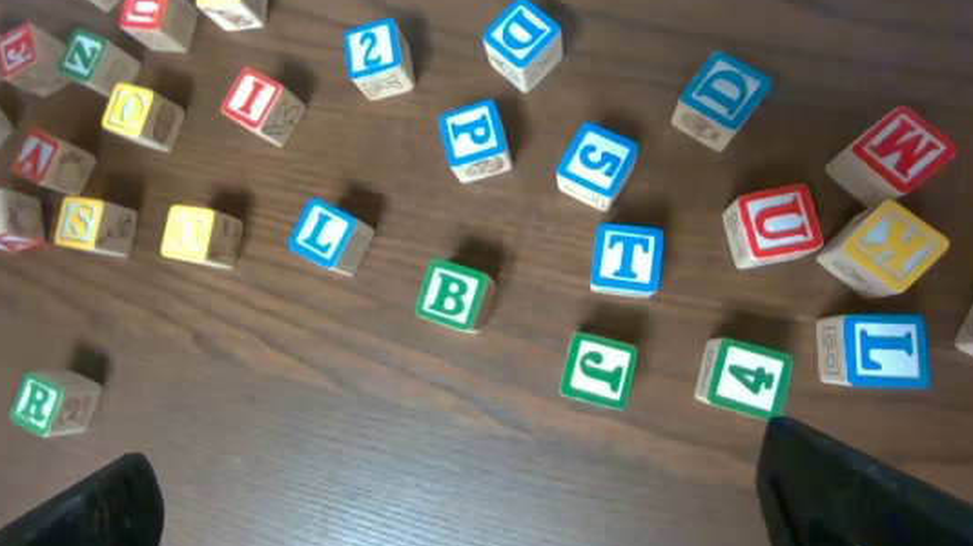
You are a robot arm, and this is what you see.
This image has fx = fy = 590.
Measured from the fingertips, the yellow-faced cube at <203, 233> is 27.3 cm away.
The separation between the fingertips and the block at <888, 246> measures 25.2 cm.
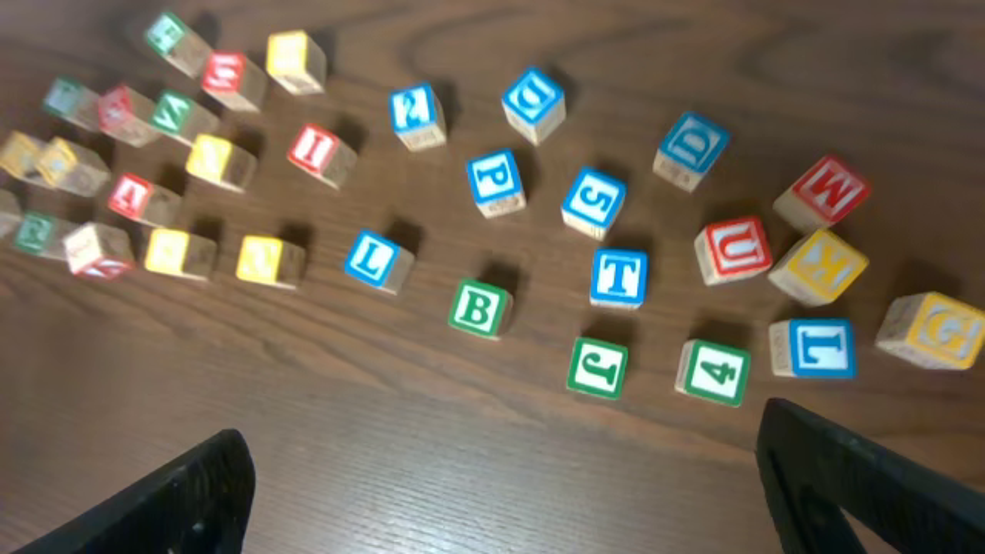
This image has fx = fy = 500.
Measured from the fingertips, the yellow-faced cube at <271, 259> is 28.5 cm away.
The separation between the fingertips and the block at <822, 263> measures 25.6 cm.
